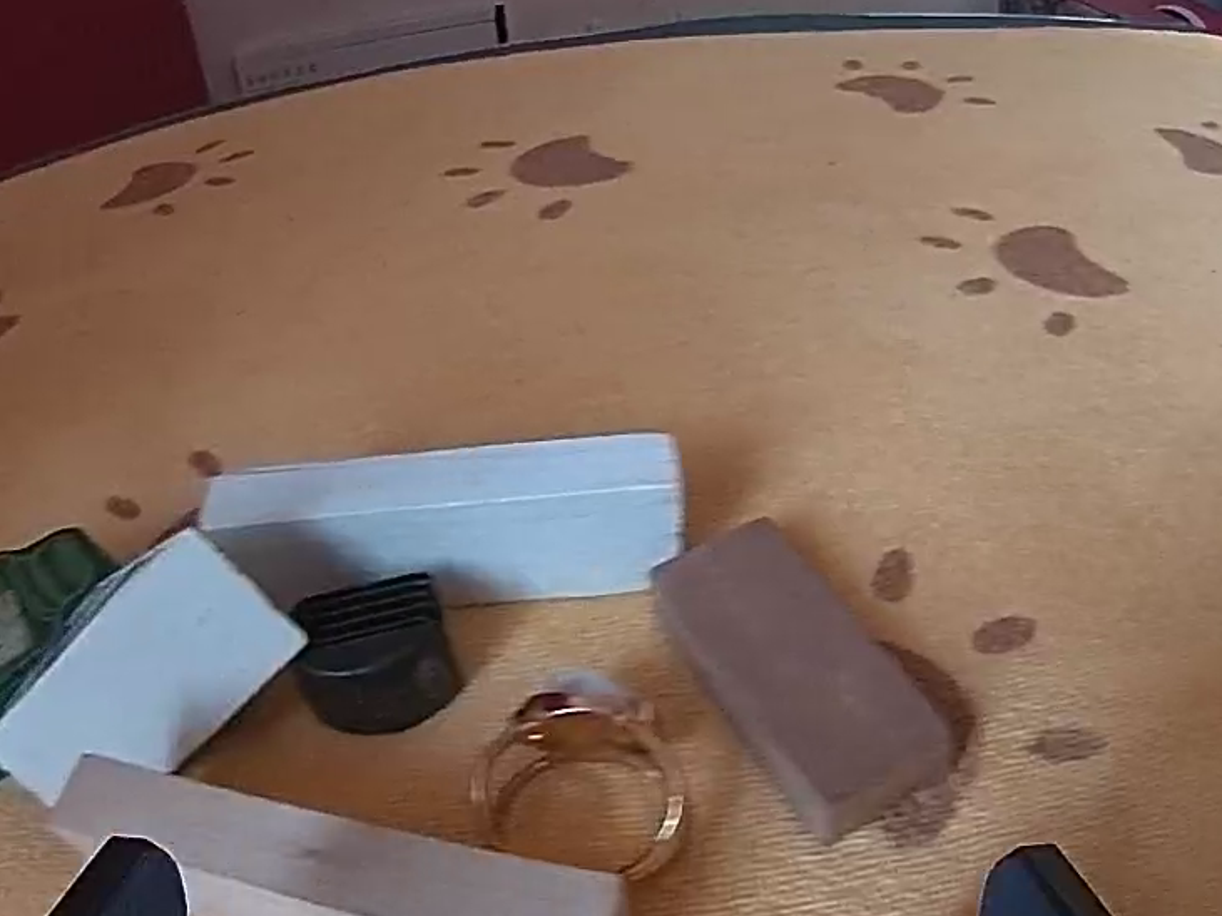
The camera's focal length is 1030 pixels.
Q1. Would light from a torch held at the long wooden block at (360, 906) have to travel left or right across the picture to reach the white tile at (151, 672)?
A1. left

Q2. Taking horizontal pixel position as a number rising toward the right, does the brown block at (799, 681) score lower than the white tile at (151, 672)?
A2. no

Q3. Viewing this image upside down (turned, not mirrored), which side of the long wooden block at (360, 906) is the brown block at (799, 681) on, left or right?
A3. left

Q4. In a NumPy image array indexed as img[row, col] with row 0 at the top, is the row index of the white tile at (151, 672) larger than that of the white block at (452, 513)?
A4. yes

